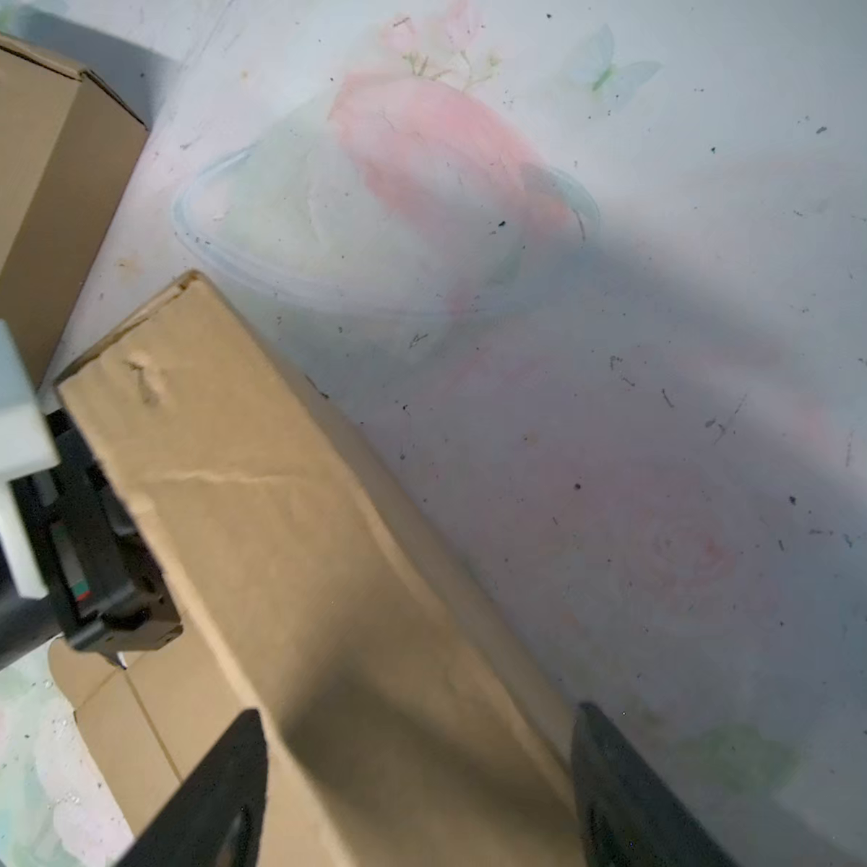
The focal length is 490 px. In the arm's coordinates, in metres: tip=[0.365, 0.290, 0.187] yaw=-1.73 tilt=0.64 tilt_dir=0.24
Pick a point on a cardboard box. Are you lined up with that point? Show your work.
Cardboard box: at (11, 142)
Where the gripper would land if it went straight down: (418, 715)
Offset right in the image ≈ -0.290 m
Offset up in the image ≈ 0.259 m
Image right, in the arm's axes = (cos(yaw), sin(yaw)) = (cos(-1.73), sin(-1.73)) = (-0.159, -0.987)
Image up, in the arm's axes = (-sin(yaw), cos(yaw)) = (0.987, -0.159)
Move = offset right * image right + offset up * image up = -0.290 * (-0.159, -0.987) + 0.259 * (0.987, -0.159) = (0.302, 0.245) m
New position = tip + move = (0.365, 0.290) + (0.302, 0.245) = (0.667, 0.535) m
Length of the move = sqrt(0.302^2 + 0.245^2) = 0.389 m
Lined up (within 0.02 m)? 0.389 >= 0.02, so no
